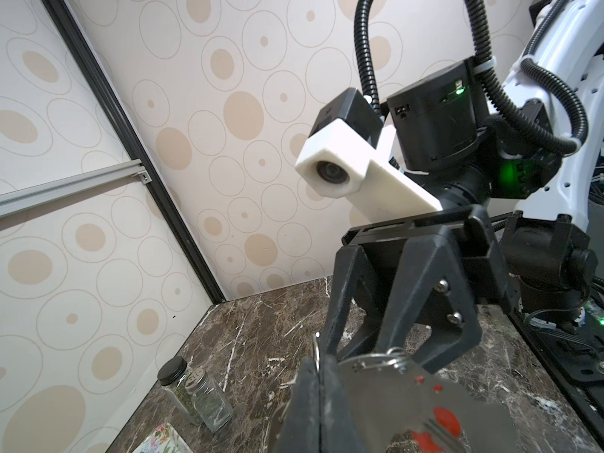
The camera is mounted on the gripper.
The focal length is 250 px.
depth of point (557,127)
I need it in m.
0.233 metres

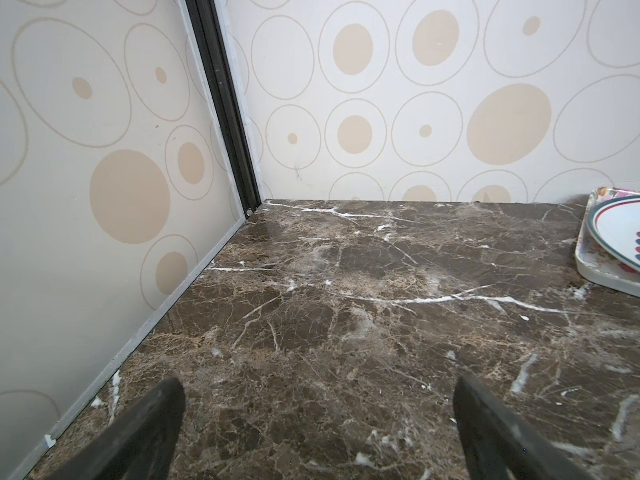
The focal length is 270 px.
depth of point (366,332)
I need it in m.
0.251 metres

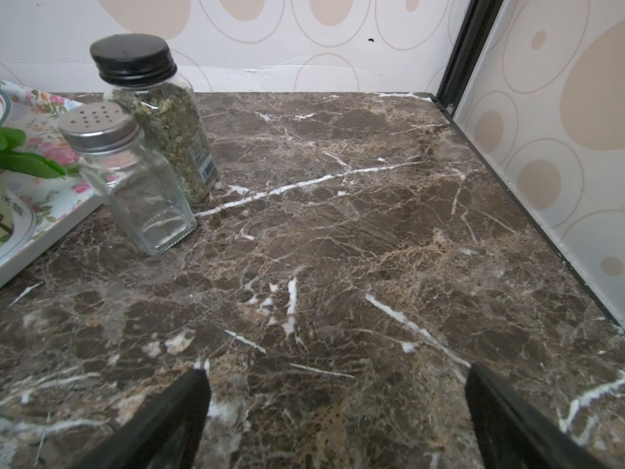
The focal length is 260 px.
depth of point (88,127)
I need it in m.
0.148 metres

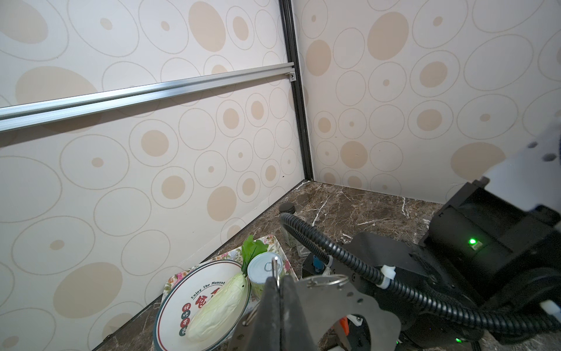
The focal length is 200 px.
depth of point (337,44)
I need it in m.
0.642 metres

